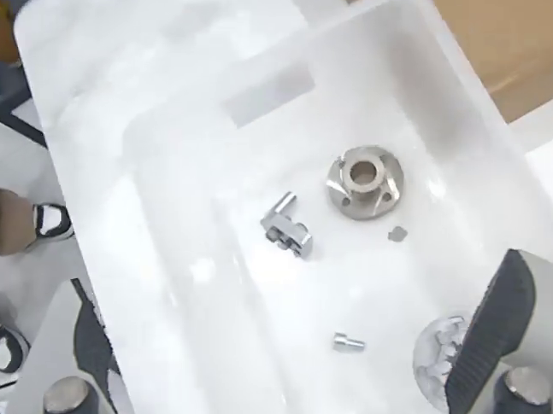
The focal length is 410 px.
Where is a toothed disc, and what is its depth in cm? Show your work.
Pixel: (432, 358)
Endpoints: (425, 399), (446, 317)
Span in the image = √((446 - 425)² + (399 - 317)²) = 85 px
True span ≈ 5.7 cm
Distance = focal length × true span / span in the image = 410 × 5.7 / 85 = 27.5 cm
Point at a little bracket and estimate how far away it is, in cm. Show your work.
Pixel: (289, 226)
Endpoints: (276, 203), (296, 255)
Span in the image = √((296 - 276)² + (255 - 203)²) = 56 px
True span ≈ 4.4 cm
Distance = focal length × true span / span in the image = 410 × 4.4 / 56 = 32.2 cm
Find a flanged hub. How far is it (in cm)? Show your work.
Pixel: (358, 184)
Endpoints: (328, 190), (402, 176)
Span in the image = √((402 - 328)² + (190 - 176)²) = 75 px
True span ≈ 5.7 cm
Distance = focal length × true span / span in the image = 410 × 5.7 / 75 = 31.2 cm
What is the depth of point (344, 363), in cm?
29.5
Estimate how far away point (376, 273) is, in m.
0.30
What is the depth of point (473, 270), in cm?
28.8
